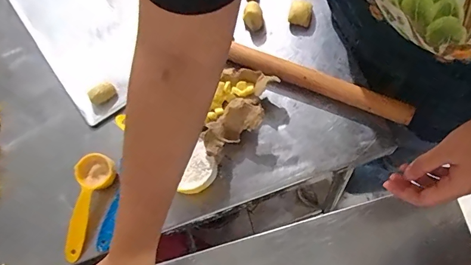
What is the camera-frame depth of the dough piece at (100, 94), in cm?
55.4
